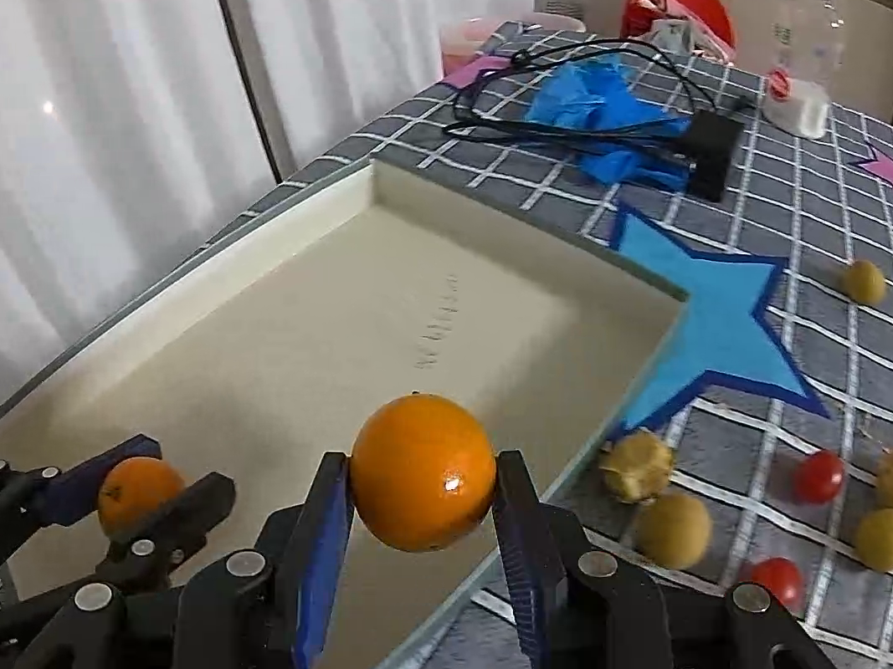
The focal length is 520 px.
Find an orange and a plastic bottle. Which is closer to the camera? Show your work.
Orange: pixel (423, 462), depth ≈ 10.2 cm
Plastic bottle: pixel (809, 28), depth ≈ 28.5 cm
Depths: 10.2 < 28.5
Closer: orange
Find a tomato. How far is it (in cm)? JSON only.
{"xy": [818, 480], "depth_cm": 15.1}
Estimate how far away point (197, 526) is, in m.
0.148
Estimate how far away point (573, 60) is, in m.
0.384
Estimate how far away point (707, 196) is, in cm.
29.3
